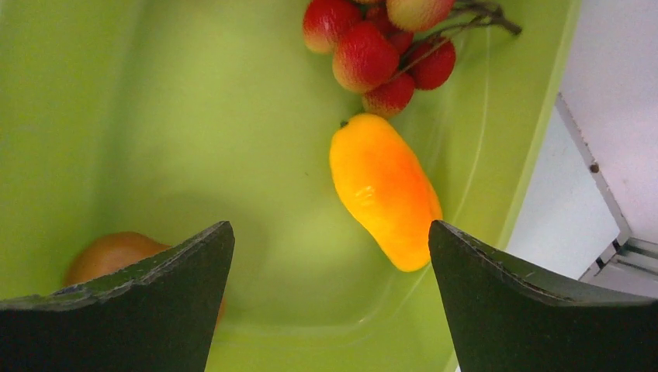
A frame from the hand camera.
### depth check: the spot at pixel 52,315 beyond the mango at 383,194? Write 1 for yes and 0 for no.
0

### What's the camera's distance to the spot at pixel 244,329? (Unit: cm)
Approximately 25.2 cm.

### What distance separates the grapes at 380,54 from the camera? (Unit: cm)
Approximately 19.5 cm.

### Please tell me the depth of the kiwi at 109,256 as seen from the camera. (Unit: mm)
Approximately 183 mm.

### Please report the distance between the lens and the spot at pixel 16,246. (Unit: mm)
Approximately 165 mm.

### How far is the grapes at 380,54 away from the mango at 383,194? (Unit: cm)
Approximately 8.5 cm.

